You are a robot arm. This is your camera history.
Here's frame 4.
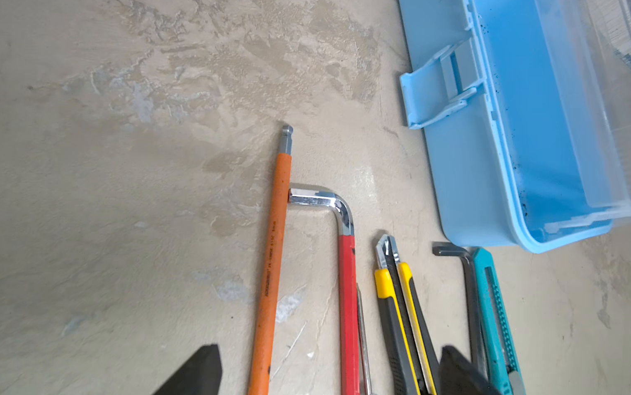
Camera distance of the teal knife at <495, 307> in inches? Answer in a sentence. Its depth is about 9.7 inches.
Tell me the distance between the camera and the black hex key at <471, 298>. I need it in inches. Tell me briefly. Estimated at 9.6 inches.
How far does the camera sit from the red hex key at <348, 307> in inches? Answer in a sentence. The camera is 7.5 inches from the red hex key at <348, 307>.
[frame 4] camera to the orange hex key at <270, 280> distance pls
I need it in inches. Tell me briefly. Approximately 6.8 inches.
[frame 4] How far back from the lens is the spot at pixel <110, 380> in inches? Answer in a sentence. It's about 5.6 inches away.
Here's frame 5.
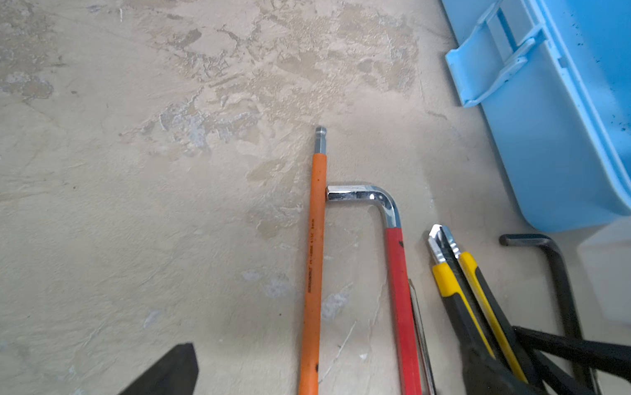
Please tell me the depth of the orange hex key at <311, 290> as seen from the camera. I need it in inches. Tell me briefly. Estimated at 6.7 inches.
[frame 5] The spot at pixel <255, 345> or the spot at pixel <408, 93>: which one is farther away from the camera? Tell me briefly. The spot at pixel <408, 93>, by depth.
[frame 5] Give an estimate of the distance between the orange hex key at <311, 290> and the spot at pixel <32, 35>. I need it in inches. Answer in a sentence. That's roughly 10.5 inches.
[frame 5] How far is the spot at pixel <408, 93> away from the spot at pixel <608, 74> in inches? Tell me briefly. About 7.9 inches apart.
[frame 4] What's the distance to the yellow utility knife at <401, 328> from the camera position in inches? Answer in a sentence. Its depth is about 7.8 inches.
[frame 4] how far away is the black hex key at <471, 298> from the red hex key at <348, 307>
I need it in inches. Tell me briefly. Estimated: 5.1 inches.
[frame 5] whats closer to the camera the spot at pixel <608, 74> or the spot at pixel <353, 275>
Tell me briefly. The spot at pixel <353, 275>, it seems.
